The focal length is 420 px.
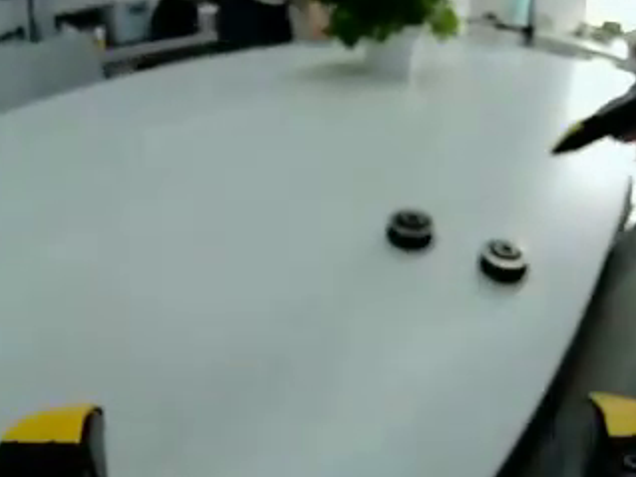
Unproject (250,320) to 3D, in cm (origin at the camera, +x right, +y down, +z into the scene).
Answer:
(-4.7, 5.7, 29.0)

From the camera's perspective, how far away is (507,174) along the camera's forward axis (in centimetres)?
49.0

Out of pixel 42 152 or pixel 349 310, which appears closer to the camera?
pixel 349 310

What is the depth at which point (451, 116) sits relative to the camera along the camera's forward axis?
0.686 meters

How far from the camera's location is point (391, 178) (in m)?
0.478

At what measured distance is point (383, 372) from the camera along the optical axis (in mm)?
251

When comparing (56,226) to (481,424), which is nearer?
(481,424)

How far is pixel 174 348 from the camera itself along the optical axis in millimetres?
266

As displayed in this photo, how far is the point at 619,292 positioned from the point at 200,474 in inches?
13.64

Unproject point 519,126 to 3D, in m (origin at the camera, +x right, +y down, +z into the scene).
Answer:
(0.347, -0.189, 0.655)

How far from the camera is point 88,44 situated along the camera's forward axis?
3.574ft

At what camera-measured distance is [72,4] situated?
2012 mm

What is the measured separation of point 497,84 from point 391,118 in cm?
46.1

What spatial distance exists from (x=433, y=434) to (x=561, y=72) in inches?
55.40

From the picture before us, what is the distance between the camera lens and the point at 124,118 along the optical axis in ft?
2.279

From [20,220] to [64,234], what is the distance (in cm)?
8.8

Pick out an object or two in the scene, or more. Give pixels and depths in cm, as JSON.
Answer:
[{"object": "leafy green plant", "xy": [381, 0], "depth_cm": 83.0}]

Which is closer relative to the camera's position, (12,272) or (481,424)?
(481,424)
